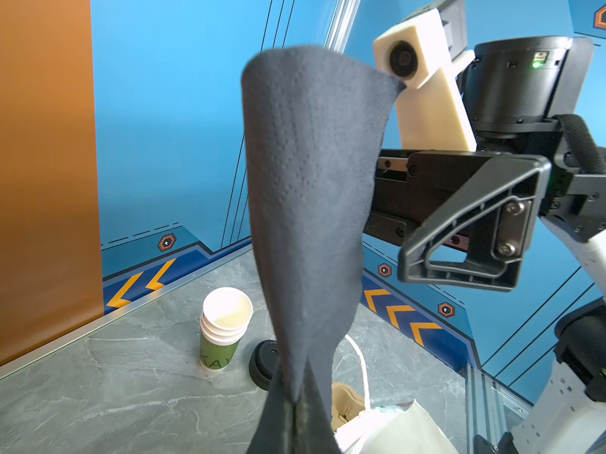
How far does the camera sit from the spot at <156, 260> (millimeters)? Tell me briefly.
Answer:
588 mm or so.
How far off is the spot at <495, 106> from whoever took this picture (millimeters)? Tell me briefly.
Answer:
Close to 190 mm.
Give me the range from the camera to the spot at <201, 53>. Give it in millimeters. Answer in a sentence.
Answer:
Its depth is about 447 mm.
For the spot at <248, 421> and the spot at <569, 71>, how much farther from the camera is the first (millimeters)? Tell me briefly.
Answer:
Roughly 279 mm farther from the camera.
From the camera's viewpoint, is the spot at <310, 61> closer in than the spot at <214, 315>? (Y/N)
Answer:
Y.
